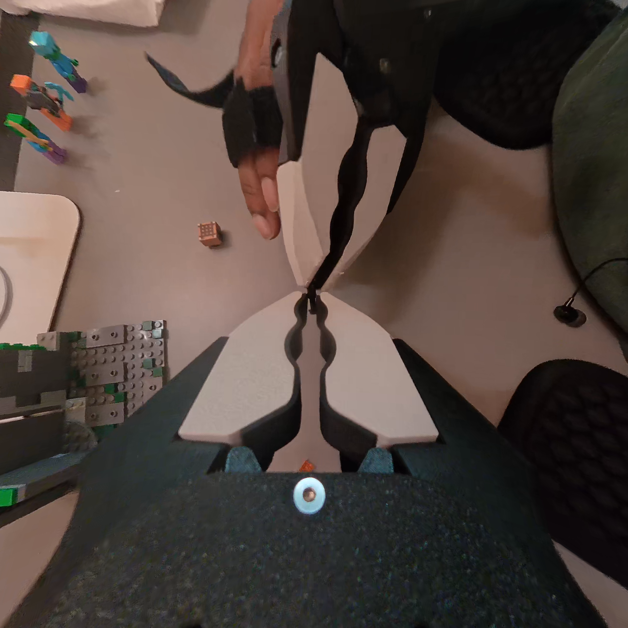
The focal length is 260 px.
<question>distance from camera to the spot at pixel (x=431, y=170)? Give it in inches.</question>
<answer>9.7</answer>
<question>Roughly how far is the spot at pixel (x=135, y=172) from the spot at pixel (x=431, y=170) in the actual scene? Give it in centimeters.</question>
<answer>28.6</answer>
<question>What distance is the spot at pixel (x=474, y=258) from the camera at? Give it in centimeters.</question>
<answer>23.0</answer>
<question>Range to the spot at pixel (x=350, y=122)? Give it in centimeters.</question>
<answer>11.8</answer>
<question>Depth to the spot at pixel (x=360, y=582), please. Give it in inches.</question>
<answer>1.6</answer>
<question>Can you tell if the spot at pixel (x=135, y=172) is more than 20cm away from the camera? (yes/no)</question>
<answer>Yes.</answer>
